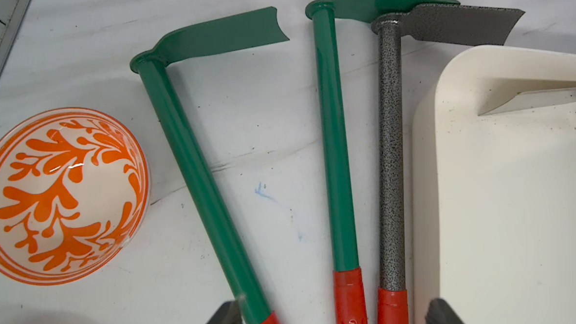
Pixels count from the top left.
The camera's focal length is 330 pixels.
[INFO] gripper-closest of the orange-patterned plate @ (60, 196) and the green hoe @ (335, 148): The green hoe.
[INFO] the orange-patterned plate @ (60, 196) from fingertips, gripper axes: Left: 207 mm / down: 75 mm / forward: 147 mm.
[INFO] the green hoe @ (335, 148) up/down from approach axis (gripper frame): Down: 55 mm.
